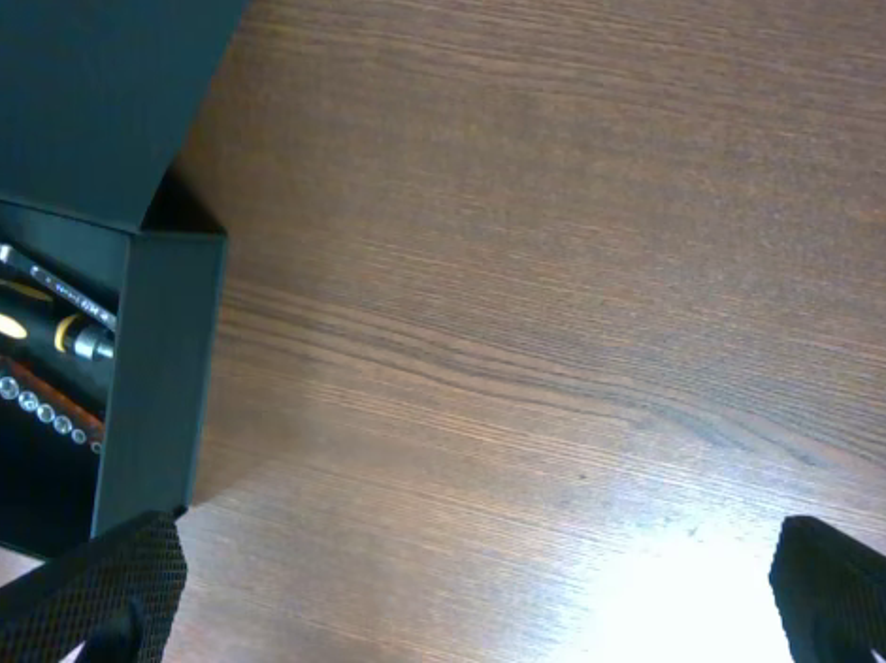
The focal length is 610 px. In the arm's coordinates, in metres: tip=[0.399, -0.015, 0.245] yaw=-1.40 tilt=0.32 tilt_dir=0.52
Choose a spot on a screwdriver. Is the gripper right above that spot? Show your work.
Screwdriver: at (6, 306)
Where the gripper would land: (529, 326)
Gap right in the picture: about -0.304 m
Gap up in the picture: about 0.008 m
Picture right, in the arm's axes = (cos(yaw), sin(yaw)) = (cos(-1.40), sin(-1.40)) = (0.170, -0.985)
Picture up, in the arm's axes = (-sin(yaw), cos(yaw)) = (0.985, 0.170)
Move = gap right * picture right + gap up * picture up = -0.304 * (0.170, -0.985) + 0.008 * (0.985, 0.170) = (-0.044, 0.301) m
New position = tip + move = (0.399, -0.015) + (-0.044, 0.301) = (0.355, 0.286) m
Distance to move = sqrt((-0.044)^2 + 0.301^2) = 0.304 m
Lined up (within 0.02 m)? 0.304 >= 0.02, so no
